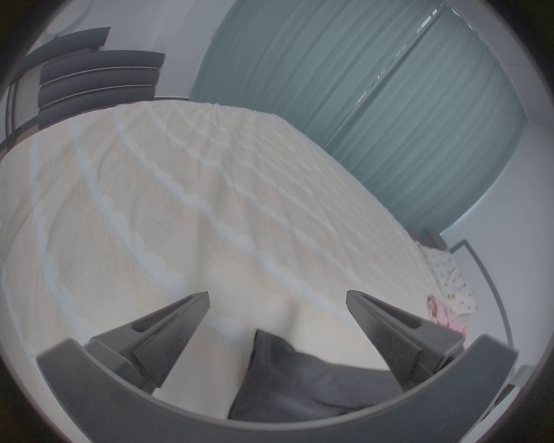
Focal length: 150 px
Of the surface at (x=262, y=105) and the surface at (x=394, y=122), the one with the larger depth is the surface at (x=262, y=105).
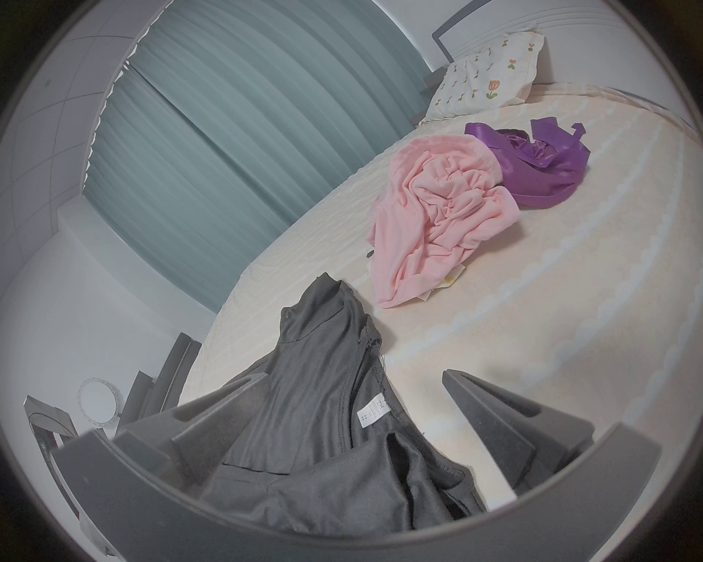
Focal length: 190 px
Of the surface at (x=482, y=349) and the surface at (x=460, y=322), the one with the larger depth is the surface at (x=460, y=322).
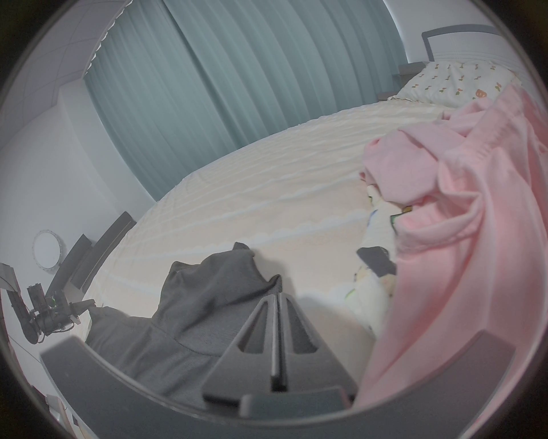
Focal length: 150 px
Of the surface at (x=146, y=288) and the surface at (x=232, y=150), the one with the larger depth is the surface at (x=232, y=150).
